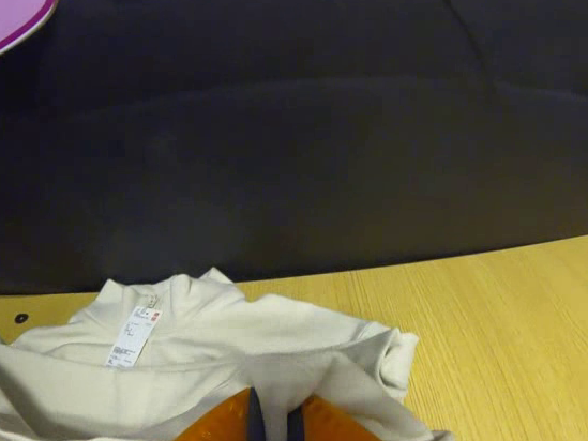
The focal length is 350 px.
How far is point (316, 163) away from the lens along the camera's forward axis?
261mm

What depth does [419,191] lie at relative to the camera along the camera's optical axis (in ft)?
0.96

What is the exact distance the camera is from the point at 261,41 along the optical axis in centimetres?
18.3

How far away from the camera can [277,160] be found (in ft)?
0.84

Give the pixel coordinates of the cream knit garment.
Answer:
[220, 363]

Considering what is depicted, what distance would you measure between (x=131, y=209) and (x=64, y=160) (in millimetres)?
79

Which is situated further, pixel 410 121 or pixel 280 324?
pixel 280 324

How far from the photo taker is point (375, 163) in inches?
10.47

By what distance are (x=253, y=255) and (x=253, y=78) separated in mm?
206

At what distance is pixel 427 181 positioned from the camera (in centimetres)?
28.4

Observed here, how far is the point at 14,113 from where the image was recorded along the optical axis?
18.4 cm

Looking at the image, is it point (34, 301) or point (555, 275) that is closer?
point (555, 275)

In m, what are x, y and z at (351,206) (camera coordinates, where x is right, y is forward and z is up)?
(0.051, 0.302, 0.015)

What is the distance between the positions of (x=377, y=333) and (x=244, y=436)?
0.21 meters

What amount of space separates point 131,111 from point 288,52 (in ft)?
0.38

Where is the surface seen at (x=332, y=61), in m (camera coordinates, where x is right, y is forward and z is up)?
(0.026, 0.198, 0.115)

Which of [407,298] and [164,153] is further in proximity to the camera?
[407,298]

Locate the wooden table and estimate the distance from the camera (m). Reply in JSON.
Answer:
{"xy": [541, 384], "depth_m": 0.210}

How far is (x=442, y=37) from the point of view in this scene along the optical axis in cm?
18.5
